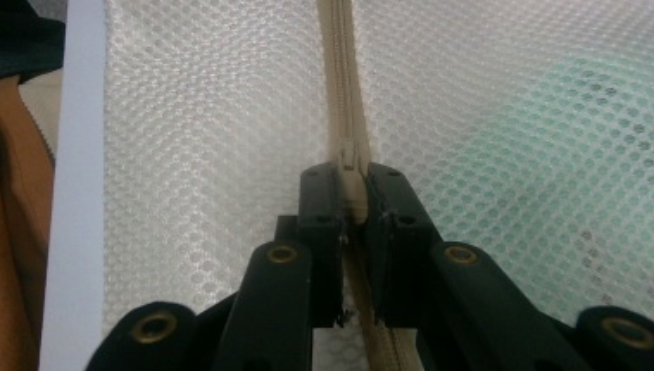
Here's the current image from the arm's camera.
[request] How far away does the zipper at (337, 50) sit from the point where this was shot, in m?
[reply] 0.12 meters.
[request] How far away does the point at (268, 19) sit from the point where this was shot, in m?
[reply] 0.13 meters.
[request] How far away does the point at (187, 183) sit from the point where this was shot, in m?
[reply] 0.12 meters.
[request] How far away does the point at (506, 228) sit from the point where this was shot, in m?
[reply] 0.12 meters.
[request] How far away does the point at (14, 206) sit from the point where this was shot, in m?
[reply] 0.18 meters.
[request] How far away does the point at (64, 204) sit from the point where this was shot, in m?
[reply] 0.12 meters.
